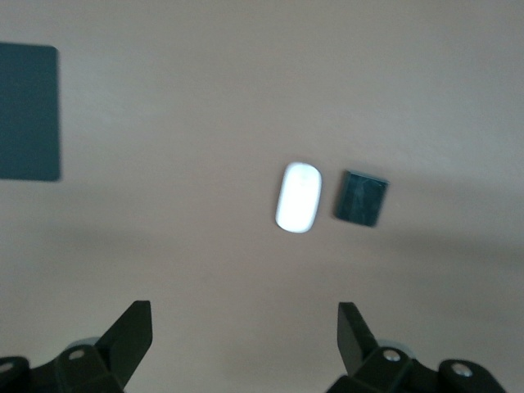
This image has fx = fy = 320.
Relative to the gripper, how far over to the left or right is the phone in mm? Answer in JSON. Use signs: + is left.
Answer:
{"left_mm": -170}
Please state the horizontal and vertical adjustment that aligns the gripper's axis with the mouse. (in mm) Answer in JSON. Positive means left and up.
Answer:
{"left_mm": -64, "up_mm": 36}
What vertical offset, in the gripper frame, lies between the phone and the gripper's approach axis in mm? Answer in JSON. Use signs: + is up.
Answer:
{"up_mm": 31}
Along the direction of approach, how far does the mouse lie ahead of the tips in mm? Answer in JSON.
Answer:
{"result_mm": 348}
